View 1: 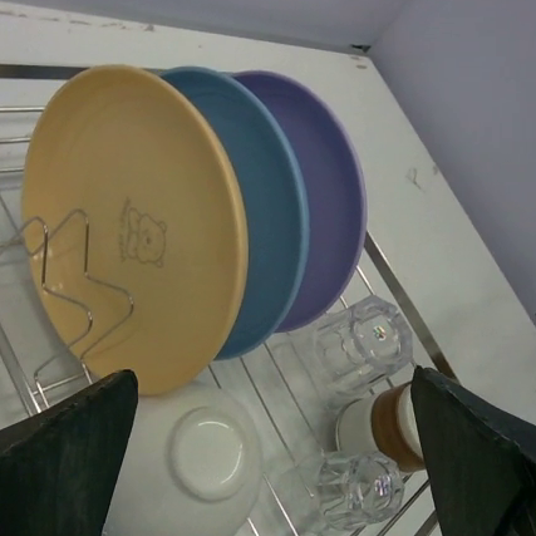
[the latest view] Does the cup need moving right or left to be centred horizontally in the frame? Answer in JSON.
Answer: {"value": "left"}
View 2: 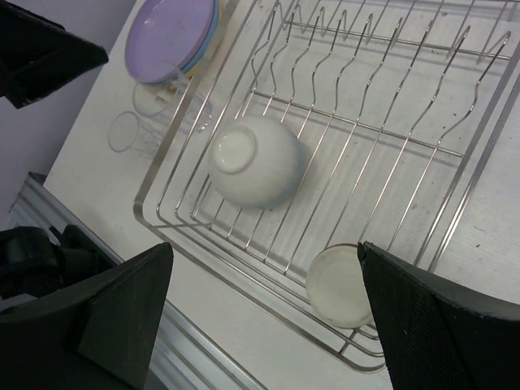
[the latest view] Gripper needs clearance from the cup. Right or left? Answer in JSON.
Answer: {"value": "left"}
